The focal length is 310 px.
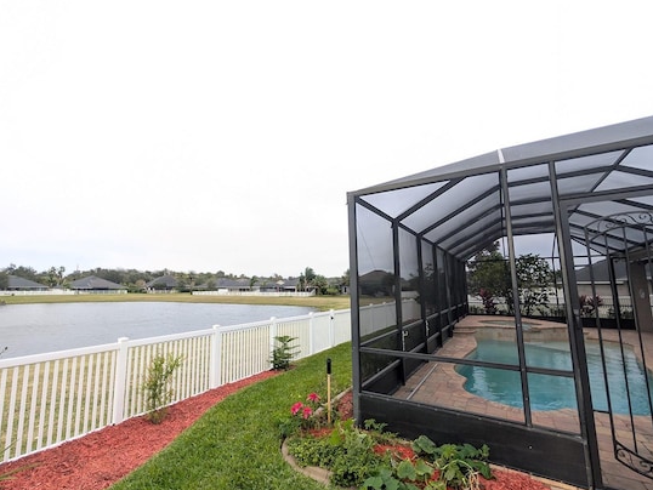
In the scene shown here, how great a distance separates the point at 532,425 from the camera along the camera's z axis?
2.69m

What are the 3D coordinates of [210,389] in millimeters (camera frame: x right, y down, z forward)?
(-1885, 2352, 4803)

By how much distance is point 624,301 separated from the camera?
10990 mm

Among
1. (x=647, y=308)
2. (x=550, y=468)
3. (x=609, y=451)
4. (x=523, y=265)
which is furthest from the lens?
(x=523, y=265)

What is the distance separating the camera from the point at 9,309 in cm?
2557

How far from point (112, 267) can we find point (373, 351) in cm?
8678

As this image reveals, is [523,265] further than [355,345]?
Yes

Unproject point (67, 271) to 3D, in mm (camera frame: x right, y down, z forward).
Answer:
(-57148, 5928, 63702)

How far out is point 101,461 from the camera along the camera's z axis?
2729 millimetres

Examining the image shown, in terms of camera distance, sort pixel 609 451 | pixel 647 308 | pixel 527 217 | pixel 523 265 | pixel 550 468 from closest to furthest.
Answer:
pixel 550 468 < pixel 609 451 < pixel 527 217 < pixel 647 308 < pixel 523 265

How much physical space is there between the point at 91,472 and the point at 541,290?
12621 millimetres

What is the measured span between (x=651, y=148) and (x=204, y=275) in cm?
7901

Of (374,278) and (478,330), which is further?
(478,330)

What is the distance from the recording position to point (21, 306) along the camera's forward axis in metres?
29.8

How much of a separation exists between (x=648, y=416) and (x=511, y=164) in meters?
3.73

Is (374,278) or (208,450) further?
(374,278)

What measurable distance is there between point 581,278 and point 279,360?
730 cm

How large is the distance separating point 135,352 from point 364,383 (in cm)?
286

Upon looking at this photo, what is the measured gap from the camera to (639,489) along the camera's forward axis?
2.44 metres

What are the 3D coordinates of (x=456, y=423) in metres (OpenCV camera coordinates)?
(1.20, 1.67, 2.91)

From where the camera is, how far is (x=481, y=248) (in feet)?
34.3

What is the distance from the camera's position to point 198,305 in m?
34.8

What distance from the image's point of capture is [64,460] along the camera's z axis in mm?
2715
